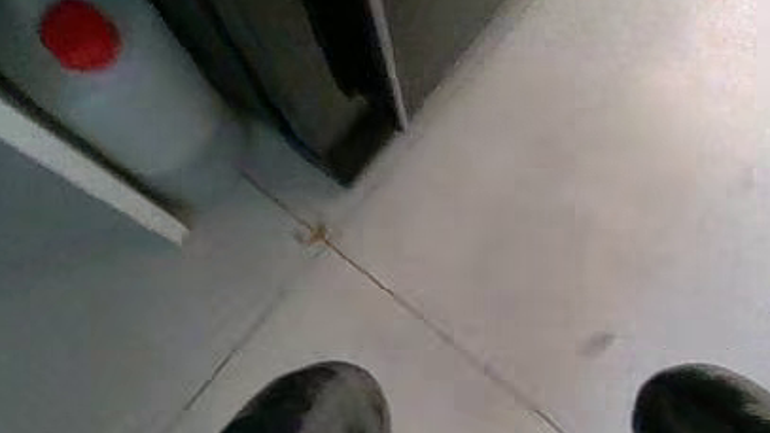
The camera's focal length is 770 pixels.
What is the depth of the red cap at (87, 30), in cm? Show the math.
Real size ≈ 4.1 cm
Opposite edges: (58, 59), (104, 14)
Size in pixels = √((104 − 58)² + (59 − 14)²) = 64 px
Distance from the camera = focal length × real size / size in pixels = 770 × 4.1 / 64 = 49.3 cm
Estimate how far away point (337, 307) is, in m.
0.687
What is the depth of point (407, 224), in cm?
69.3
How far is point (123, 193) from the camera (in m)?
0.591
